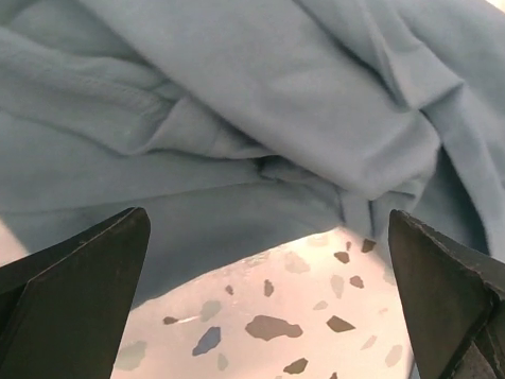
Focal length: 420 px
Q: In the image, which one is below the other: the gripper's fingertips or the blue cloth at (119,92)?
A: the gripper's fingertips
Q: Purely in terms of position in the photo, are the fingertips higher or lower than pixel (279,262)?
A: higher
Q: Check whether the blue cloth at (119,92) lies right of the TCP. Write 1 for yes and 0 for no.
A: 0
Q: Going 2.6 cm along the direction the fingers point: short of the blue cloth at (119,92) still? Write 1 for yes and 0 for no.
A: 1
